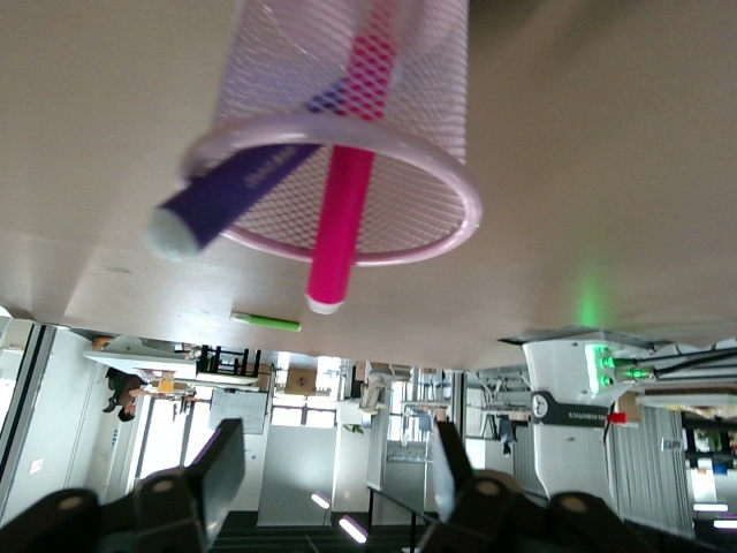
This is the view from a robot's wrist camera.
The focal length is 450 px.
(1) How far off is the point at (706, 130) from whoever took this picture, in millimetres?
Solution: 230
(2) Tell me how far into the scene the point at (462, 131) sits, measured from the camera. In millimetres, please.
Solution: 125
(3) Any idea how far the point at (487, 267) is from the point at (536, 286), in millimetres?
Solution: 84
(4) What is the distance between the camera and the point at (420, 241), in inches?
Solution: 6.6
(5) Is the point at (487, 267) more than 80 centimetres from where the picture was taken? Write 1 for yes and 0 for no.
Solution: 0
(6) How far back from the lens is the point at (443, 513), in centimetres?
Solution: 11.9
